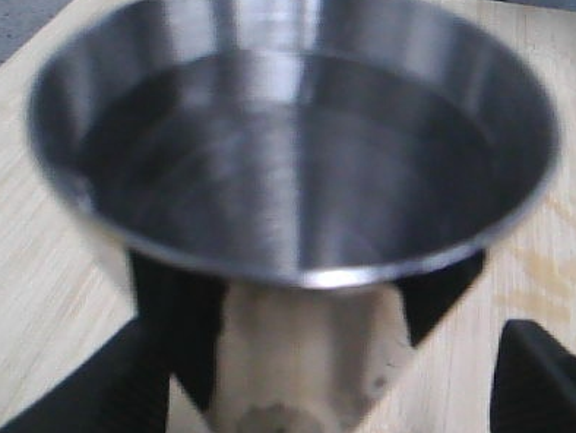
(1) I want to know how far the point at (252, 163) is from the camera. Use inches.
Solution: 3.6 inches
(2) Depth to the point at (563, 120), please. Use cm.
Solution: 26.4 centimeters
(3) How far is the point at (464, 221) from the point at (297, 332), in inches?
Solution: 1.0 inches
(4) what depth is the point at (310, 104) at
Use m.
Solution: 0.091 meters
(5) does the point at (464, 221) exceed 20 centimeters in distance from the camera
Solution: No
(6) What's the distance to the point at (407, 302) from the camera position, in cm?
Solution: 6.1 centimeters
